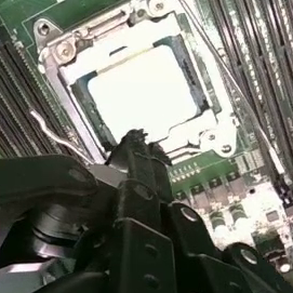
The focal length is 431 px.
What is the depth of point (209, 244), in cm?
11.4
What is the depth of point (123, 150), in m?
0.151
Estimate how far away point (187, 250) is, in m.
0.106
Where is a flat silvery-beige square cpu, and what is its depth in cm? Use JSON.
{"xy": [144, 91], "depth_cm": 20.3}
